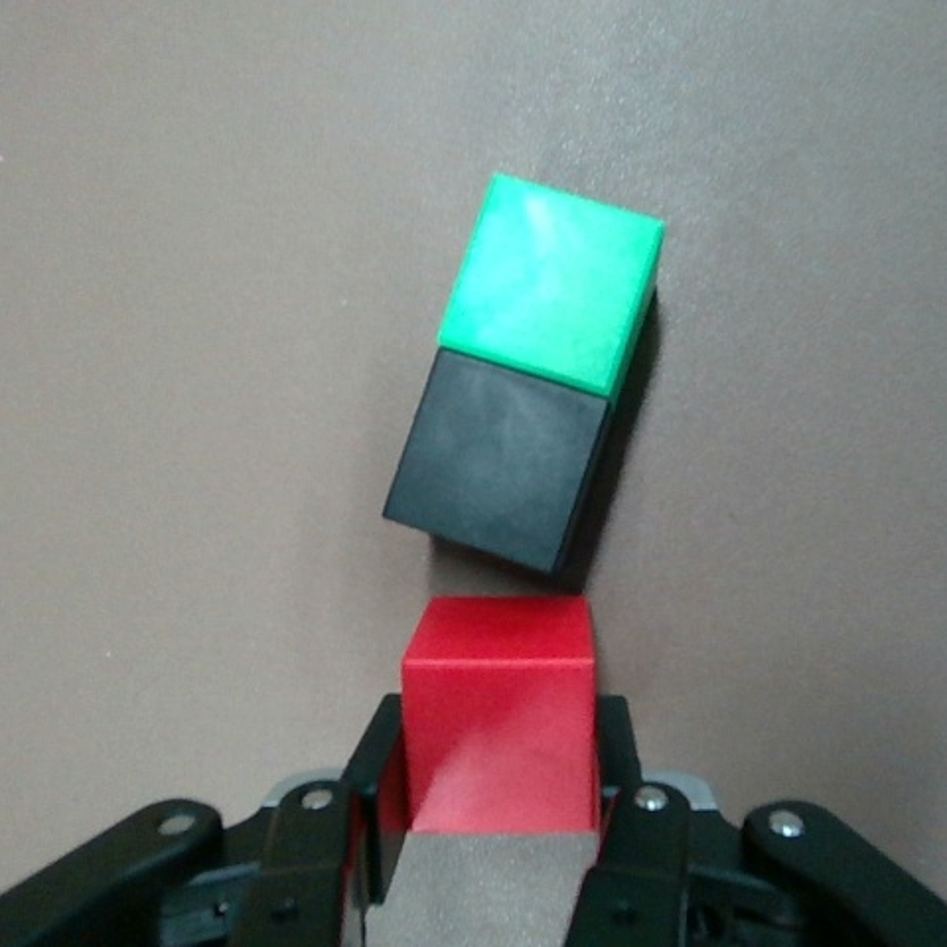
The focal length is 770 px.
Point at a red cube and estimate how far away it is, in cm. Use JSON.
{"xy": [500, 701], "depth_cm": 13.5}
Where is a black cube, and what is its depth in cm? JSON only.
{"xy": [504, 474], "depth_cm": 15.3}
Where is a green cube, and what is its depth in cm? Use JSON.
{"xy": [551, 279], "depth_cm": 15.3}
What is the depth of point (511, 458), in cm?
15.3
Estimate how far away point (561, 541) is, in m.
0.151
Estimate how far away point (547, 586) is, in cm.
18.2
